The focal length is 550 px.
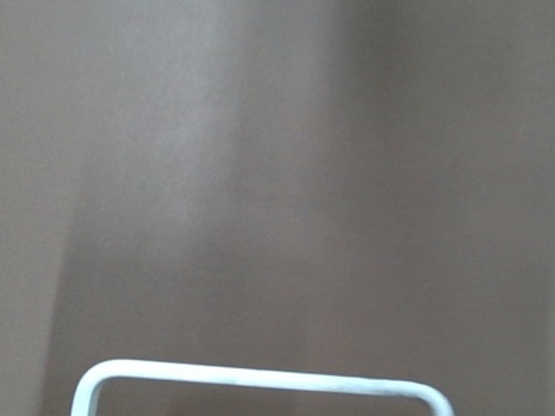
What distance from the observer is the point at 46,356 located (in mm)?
373

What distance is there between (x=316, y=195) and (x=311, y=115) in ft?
0.199

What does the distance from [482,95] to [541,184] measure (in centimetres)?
8.1

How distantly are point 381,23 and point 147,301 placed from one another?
0.274 meters

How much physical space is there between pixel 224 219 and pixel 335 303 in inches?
3.94

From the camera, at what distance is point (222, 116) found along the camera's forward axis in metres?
0.409

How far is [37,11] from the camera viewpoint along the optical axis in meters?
0.419

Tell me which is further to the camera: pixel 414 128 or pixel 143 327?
pixel 414 128

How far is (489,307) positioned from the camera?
38.8 centimetres

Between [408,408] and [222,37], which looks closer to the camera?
[408,408]

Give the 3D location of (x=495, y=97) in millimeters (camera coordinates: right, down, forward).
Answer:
(168, -85, 418)

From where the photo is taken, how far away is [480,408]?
0.374 meters

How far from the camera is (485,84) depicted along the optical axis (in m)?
0.419

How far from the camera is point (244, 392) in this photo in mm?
372

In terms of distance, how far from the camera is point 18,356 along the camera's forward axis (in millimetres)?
372

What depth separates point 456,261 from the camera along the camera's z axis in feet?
1.291

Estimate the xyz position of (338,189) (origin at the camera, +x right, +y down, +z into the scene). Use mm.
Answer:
(45, -13, 401)

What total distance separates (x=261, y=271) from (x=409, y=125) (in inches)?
6.17

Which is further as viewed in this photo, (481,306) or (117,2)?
(117,2)

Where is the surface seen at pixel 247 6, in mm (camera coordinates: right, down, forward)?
(-22, -153, 425)

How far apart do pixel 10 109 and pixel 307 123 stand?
21.6 cm
